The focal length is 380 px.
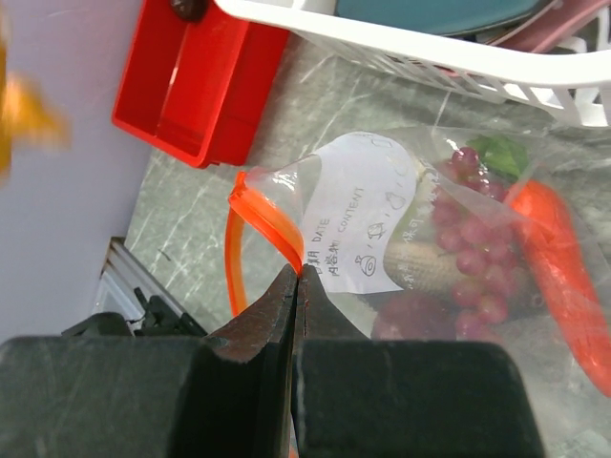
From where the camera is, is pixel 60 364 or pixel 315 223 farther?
pixel 315 223

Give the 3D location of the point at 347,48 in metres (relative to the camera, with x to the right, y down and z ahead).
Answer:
(0.030, -0.157, 0.325)

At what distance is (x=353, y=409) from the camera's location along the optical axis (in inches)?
1.18

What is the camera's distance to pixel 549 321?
0.935 ft

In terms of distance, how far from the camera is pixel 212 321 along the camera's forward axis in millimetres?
531

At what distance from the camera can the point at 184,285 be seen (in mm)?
580

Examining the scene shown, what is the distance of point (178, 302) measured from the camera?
0.59 m

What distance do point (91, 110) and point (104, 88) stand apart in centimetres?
4.4

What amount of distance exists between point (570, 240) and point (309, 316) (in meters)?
0.27

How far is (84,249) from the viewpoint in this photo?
708 millimetres

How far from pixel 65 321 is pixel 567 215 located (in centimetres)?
84.2

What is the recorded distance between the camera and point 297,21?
255 millimetres

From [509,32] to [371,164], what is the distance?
14.5 cm

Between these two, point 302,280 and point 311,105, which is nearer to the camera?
point 302,280

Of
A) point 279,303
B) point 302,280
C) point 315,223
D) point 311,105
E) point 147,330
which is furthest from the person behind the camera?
point 147,330

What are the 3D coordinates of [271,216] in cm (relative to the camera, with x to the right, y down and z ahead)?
(-1.6, -0.4, 14.8)

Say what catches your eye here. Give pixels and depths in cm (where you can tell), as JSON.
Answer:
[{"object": "greyish fish", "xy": [420, 266]}, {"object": "orange carrot", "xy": [563, 272], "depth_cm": 27.3}]

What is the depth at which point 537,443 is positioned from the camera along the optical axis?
0.094ft
